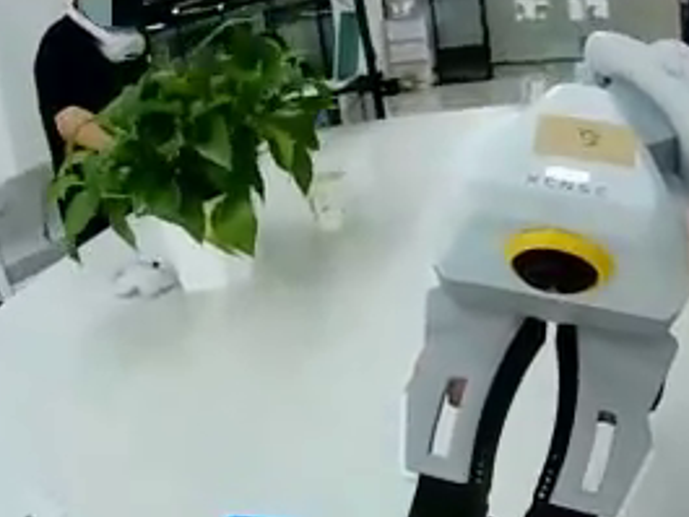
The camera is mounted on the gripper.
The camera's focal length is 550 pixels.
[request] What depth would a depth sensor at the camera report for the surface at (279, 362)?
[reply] 54.8 cm
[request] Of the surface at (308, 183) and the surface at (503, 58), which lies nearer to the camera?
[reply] The surface at (308, 183)
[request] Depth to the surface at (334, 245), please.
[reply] 81.5 cm
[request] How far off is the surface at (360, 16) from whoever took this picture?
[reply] 179.9 cm
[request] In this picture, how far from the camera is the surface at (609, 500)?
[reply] 13.9 cm
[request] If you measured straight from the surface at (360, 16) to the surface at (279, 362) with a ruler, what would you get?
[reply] 157.2 cm
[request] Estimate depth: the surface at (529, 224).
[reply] 12.4 cm
